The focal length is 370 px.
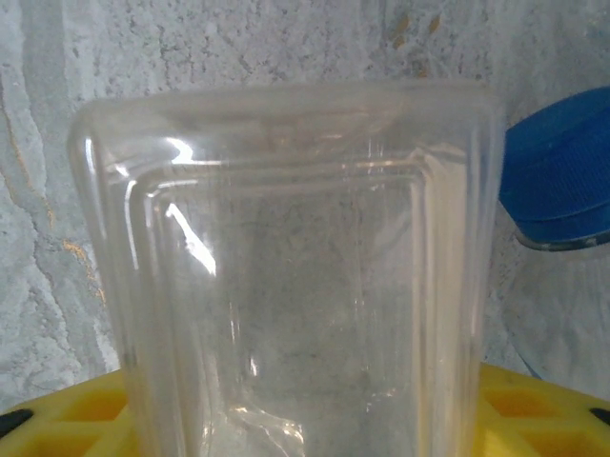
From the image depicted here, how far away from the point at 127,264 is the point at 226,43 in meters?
0.07

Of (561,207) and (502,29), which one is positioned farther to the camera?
(502,29)

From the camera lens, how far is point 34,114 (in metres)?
0.10

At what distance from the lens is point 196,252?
0.343 feet

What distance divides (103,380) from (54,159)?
0.196 ft

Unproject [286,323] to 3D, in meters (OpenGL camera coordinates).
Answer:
(-0.006, -0.028, -0.111)

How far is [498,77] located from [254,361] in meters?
0.11

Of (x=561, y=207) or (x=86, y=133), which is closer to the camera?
(x=561, y=207)

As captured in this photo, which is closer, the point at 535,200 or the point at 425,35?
the point at 535,200

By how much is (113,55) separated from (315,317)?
8.9 cm

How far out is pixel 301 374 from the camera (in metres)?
0.11

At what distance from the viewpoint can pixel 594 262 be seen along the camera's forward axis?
116mm

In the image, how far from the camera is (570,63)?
0.10m

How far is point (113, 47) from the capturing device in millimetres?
94

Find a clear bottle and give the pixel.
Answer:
[287, 268]

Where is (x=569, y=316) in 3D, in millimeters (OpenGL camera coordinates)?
(85, -28, -119)

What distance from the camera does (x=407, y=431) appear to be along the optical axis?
119mm

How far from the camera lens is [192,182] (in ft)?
0.33
